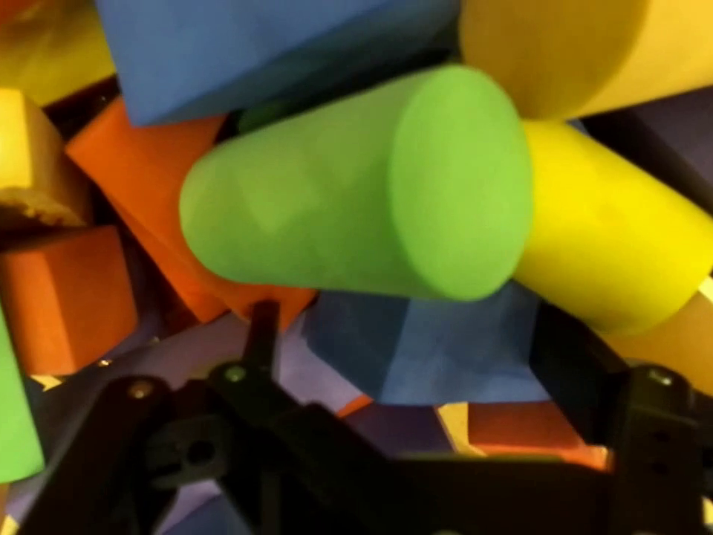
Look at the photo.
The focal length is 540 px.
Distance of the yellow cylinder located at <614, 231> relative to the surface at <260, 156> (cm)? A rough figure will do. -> Just about 8 cm.
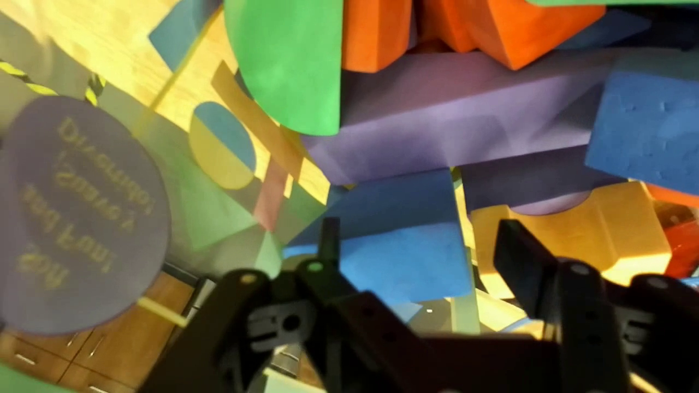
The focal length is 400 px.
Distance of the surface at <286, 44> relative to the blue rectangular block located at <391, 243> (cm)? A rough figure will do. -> Just about 9 cm.
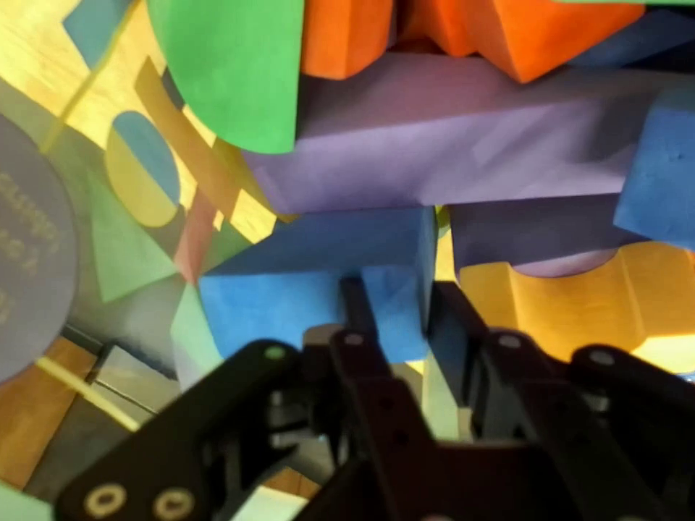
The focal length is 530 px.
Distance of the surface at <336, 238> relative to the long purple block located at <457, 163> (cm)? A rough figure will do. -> Just about 5 cm.
